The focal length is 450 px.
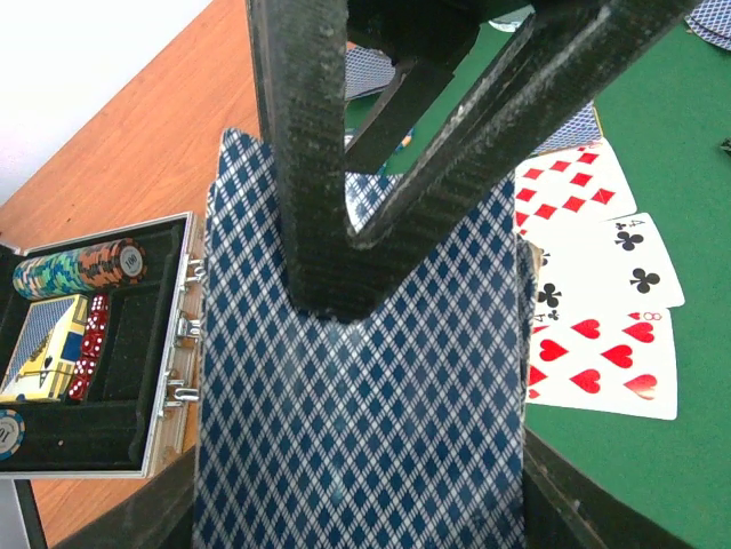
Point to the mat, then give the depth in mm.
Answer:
(674, 172), 273 mm

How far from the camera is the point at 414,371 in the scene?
0.237ft

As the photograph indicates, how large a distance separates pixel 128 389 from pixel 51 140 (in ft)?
1.27

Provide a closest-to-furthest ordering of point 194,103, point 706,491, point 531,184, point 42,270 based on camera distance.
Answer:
point 706,491, point 531,184, point 42,270, point 194,103

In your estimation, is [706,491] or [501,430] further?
[706,491]

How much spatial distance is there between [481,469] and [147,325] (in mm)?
370

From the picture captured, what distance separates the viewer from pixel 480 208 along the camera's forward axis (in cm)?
7.5

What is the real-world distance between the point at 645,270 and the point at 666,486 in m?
0.11

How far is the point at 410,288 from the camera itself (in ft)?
0.24

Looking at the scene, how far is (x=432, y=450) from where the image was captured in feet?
0.23

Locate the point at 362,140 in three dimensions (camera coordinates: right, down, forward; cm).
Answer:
(0.0, -3.9, 12.9)

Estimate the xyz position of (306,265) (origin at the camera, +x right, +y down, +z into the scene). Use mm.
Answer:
(-9, -2, 69)

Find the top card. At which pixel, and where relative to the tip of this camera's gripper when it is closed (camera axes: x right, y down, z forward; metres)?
[435, 378], offset (0.011, -0.018, -0.023)

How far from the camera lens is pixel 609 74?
6.4 cm

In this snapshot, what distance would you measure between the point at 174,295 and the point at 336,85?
317 mm

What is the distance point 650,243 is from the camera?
0.26 m

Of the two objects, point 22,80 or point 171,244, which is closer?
point 171,244

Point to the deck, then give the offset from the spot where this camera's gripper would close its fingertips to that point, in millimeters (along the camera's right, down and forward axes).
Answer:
(284,480), offset (-13, -4, -28)

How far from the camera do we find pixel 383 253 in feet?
0.23

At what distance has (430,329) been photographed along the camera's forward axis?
73 mm
